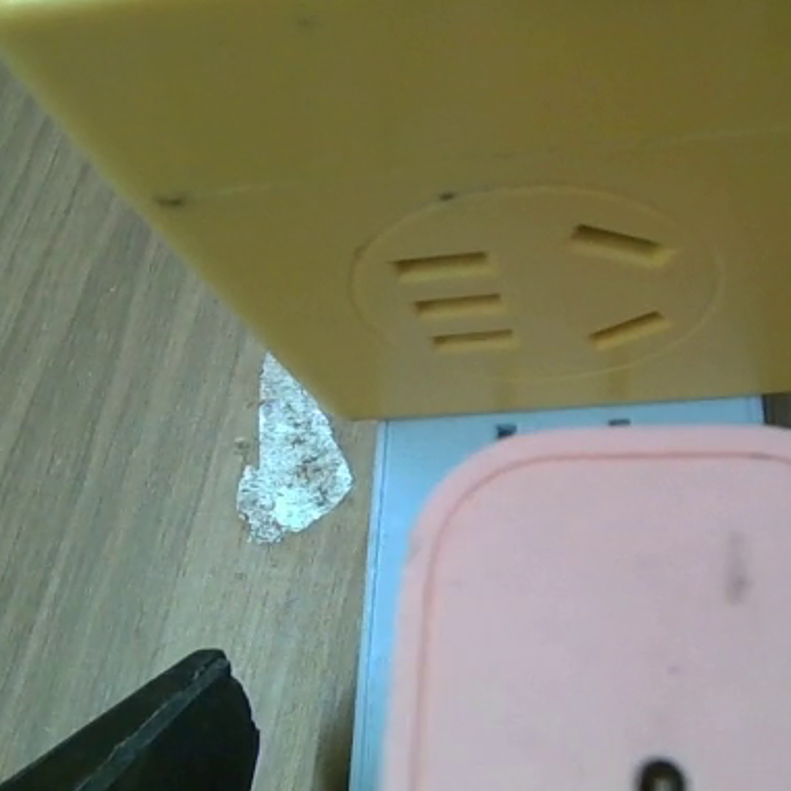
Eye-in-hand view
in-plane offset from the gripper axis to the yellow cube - 0.1 inches to the right, 2.5 inches up.
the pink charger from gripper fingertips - 2.4 inches.
